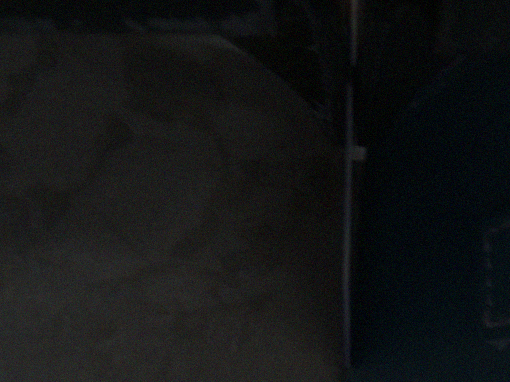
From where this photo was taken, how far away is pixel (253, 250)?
13.7 centimetres
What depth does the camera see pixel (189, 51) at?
14.7 centimetres
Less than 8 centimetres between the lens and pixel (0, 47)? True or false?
false
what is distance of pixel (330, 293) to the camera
14.3 centimetres
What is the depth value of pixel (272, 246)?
14.0 centimetres
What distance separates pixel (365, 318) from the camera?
13.1 centimetres
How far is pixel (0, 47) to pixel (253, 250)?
6.6 centimetres
